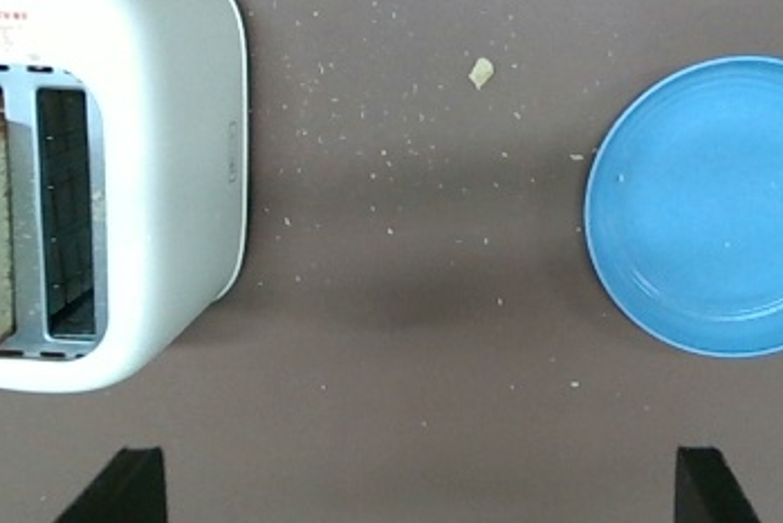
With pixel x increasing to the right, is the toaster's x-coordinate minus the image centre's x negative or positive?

Negative

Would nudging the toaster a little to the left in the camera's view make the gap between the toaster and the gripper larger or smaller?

Larger

